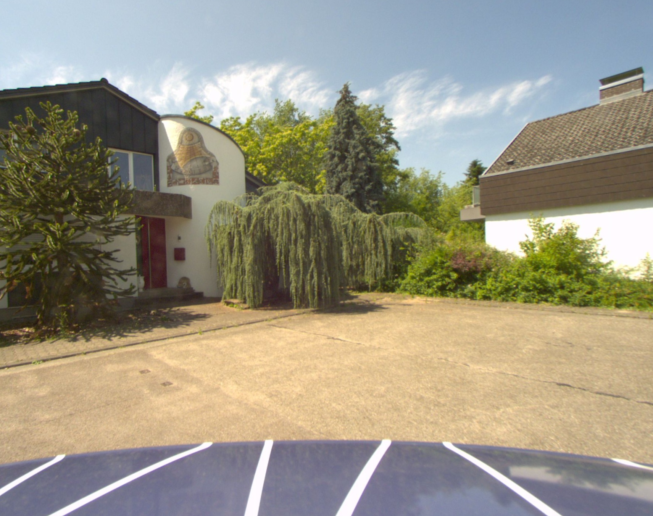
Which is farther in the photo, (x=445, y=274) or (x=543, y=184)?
(x=543, y=184)

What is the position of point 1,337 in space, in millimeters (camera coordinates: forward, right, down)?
(6468, -7129, 1727)

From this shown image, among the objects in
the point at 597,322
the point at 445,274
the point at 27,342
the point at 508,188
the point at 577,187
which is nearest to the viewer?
the point at 27,342

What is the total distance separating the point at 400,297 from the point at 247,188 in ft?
26.4

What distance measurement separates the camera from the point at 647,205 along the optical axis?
11440 mm

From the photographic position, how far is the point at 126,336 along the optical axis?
22.2ft

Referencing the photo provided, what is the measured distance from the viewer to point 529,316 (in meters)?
8.18

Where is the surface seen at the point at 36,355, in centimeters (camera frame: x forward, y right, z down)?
(532, -515, 173)

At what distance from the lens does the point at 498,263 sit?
37.4ft

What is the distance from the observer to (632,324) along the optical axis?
7302mm

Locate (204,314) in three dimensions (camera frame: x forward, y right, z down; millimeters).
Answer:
(9236, -3478, 1574)

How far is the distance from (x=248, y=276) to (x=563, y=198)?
33.8 ft

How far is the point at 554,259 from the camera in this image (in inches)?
410

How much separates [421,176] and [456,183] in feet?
23.4

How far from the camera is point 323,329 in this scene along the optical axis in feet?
23.5

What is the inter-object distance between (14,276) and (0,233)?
0.99 metres

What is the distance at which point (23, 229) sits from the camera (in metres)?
7.68

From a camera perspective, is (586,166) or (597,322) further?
(586,166)

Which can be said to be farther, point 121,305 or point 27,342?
point 121,305

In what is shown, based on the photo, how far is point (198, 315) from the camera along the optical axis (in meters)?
9.04

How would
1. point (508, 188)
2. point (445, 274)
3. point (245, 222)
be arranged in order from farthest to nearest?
point (508, 188) > point (445, 274) > point (245, 222)

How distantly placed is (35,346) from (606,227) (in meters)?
15.4

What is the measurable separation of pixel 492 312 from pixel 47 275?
10217 mm
